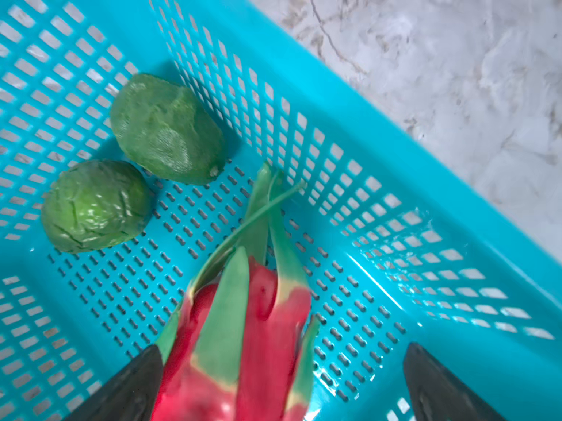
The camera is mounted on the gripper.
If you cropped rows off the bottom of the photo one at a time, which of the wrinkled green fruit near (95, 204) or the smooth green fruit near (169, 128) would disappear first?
The wrinkled green fruit.
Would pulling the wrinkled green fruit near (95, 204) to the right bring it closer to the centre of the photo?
Yes.
